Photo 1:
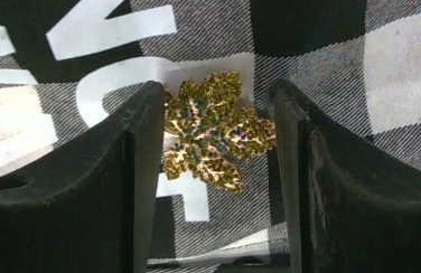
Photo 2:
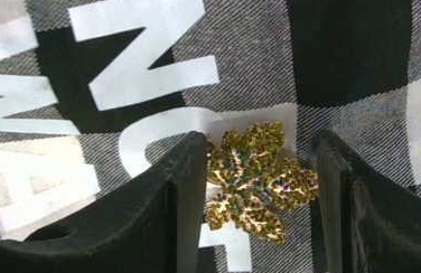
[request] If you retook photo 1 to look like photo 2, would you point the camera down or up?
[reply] Up
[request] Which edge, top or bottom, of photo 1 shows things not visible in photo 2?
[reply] Bottom
